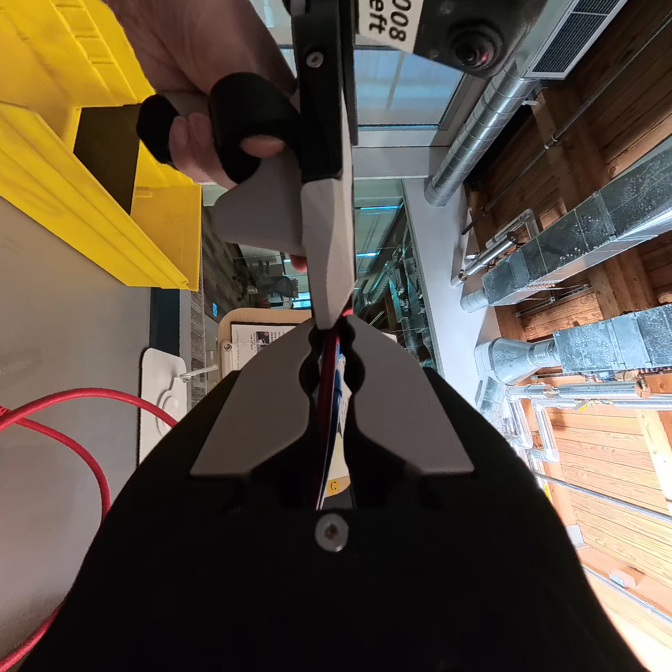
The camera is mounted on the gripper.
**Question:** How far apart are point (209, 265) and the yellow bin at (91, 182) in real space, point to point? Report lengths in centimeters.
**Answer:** About 344.8 centimeters.

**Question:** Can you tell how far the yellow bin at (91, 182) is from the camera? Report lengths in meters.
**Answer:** About 0.240 meters.

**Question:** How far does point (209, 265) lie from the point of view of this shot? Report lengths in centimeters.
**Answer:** About 335.5 centimeters.

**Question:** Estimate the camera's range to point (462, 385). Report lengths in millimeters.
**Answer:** About 2961 millimeters.

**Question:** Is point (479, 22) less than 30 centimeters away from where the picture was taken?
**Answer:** Yep.

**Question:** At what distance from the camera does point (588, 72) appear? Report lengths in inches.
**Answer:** About 89.2 inches.

